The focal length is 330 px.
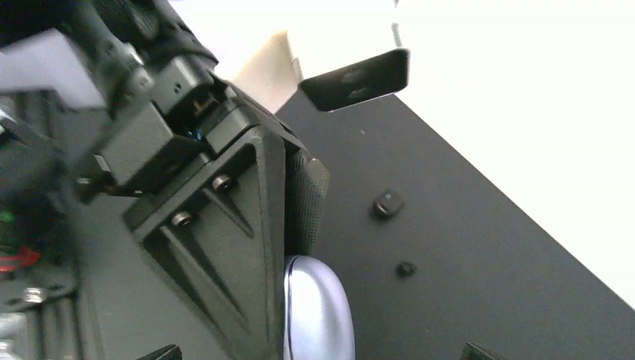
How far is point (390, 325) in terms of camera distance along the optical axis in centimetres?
41.6

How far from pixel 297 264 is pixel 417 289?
386 mm

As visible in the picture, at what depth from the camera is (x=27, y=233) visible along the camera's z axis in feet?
1.137

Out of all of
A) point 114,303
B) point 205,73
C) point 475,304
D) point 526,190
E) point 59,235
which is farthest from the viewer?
point 526,190

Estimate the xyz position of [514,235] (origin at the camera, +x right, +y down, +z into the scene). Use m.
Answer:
(0.364, 0.099, 0.585)

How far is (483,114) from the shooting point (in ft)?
2.219

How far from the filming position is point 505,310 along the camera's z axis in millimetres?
472

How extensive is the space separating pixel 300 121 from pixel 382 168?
0.634 ft

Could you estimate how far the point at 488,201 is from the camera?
25.01 inches

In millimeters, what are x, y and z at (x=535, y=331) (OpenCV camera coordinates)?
(317, 215, 460)

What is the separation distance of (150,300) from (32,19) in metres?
0.311

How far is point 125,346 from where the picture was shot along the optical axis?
0.335 meters

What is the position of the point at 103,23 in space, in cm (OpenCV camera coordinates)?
(-9.6, -7.2, 14.7)

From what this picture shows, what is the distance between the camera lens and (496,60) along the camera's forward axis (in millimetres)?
631

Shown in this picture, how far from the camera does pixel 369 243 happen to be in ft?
1.639

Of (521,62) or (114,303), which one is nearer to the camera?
(114,303)

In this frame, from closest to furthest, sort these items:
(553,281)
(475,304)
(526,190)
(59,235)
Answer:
(59,235), (475,304), (553,281), (526,190)

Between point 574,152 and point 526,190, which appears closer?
point 574,152

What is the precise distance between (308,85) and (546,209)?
0.670 meters

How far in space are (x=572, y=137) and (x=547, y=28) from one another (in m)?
0.193

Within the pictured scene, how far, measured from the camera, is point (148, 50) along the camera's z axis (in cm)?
14.4

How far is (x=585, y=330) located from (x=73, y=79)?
92.0cm
